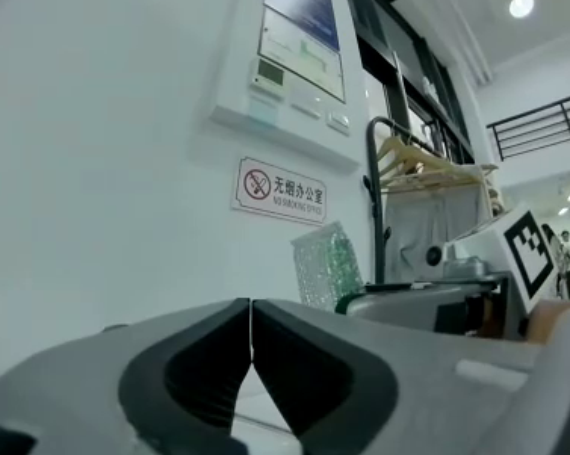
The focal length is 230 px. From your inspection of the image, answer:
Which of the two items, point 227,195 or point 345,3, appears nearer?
point 227,195

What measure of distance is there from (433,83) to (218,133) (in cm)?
410.5

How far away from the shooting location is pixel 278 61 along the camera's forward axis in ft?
1.544

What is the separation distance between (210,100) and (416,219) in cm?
88.4

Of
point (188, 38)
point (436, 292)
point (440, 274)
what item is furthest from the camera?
point (188, 38)

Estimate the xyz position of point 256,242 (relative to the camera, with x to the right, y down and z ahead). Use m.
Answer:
(-0.057, 0.031, 0.456)

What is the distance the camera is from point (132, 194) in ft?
1.047

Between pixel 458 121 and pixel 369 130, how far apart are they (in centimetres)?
375.3

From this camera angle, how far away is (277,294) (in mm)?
473

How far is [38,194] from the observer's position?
225mm

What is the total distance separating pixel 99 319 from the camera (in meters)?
0.277

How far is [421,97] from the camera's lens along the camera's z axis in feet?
6.265

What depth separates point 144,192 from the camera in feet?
1.088

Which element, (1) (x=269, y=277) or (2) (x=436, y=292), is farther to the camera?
(1) (x=269, y=277)

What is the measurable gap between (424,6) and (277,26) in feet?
13.928

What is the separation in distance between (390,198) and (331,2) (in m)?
0.907

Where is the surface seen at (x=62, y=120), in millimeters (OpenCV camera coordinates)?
(-360, -164, 240)

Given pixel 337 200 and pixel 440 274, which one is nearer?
pixel 440 274

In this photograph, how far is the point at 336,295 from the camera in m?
0.134

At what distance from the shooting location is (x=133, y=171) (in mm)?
320

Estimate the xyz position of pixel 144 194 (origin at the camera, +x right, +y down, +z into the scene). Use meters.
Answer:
(-0.232, -0.050, 0.331)

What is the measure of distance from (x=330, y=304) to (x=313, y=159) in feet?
1.599

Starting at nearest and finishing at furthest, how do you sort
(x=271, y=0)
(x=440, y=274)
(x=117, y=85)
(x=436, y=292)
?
(x=436, y=292)
(x=440, y=274)
(x=117, y=85)
(x=271, y=0)
